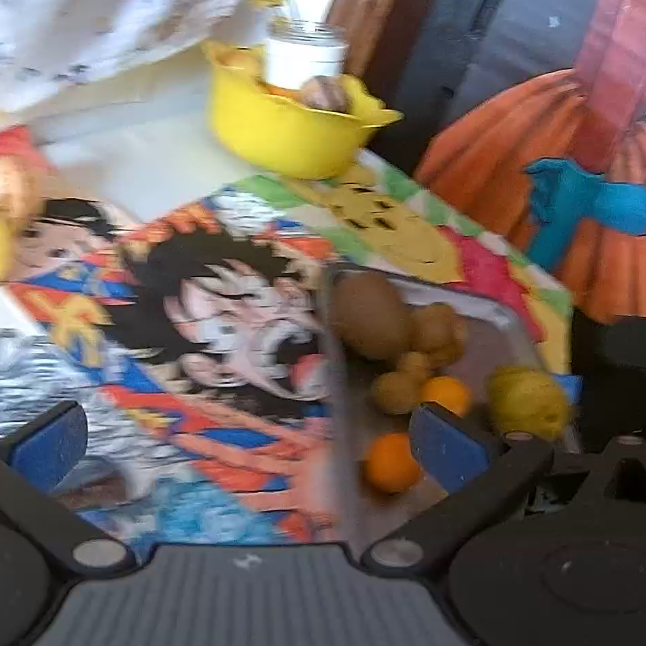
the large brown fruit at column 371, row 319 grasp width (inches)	2.6
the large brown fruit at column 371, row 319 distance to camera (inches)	12.9
